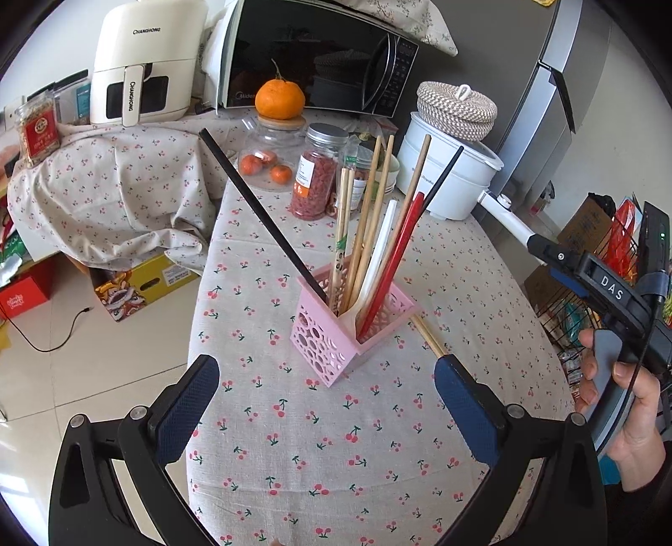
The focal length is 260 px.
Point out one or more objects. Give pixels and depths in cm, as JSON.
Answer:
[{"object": "pink holder", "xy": [336, 336], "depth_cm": 19.1}]

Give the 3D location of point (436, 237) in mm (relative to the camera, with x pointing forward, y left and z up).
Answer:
(477, -216, 91)

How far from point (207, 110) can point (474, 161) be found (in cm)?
56.6

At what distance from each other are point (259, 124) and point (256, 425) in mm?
430

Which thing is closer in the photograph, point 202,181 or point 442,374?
point 442,374

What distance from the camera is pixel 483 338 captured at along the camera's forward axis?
0.341 metres

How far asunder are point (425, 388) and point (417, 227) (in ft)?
1.056

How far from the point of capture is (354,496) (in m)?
0.178

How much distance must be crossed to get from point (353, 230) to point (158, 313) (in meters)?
0.523

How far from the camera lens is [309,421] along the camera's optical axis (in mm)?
221

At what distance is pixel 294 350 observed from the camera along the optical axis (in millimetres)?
267

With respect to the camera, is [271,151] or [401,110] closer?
[271,151]

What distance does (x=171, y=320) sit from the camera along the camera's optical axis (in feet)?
1.836

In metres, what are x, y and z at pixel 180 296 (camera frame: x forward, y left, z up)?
(0.603, 0.390, -0.034)

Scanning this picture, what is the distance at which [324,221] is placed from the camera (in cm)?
41.5

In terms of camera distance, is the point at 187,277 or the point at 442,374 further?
the point at 187,277

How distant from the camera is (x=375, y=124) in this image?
65.1 cm

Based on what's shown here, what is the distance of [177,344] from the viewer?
532 millimetres
